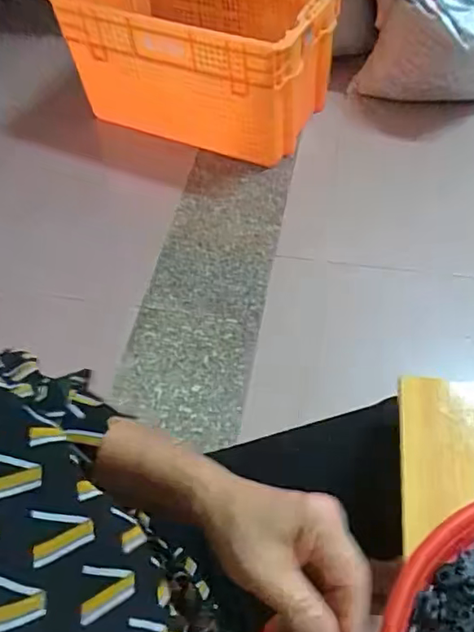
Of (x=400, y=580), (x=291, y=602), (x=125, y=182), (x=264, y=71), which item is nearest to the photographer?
(x=291, y=602)

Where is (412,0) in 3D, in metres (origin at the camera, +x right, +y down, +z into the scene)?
(0.439, -0.786, 1.369)

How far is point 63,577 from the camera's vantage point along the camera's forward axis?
231 millimetres

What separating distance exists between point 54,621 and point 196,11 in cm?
165.9

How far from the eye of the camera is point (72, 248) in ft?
5.52

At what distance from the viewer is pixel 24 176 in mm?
1634

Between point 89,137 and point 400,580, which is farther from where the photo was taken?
point 89,137

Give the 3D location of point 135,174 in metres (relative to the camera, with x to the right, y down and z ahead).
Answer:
(-0.252, -0.354, 1.420)

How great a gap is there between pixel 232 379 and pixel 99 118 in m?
0.89

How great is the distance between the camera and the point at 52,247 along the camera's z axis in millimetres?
1668

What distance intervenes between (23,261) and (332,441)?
1461mm

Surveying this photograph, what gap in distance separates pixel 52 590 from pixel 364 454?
13.31 inches

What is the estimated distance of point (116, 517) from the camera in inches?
10.37

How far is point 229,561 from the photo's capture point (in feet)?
1.00

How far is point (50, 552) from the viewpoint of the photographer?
23.1 centimetres

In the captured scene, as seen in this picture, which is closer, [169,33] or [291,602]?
[291,602]

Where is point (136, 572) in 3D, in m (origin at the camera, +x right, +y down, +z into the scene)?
(-0.046, 0.118, 0.254)

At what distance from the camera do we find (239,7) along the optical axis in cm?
148.8

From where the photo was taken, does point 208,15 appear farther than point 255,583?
Yes

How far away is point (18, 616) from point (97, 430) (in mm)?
158

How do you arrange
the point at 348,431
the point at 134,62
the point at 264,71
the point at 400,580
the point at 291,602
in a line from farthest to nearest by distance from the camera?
the point at 134,62, the point at 264,71, the point at 348,431, the point at 400,580, the point at 291,602

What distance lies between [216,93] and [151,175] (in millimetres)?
261

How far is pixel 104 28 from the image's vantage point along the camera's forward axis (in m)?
1.24
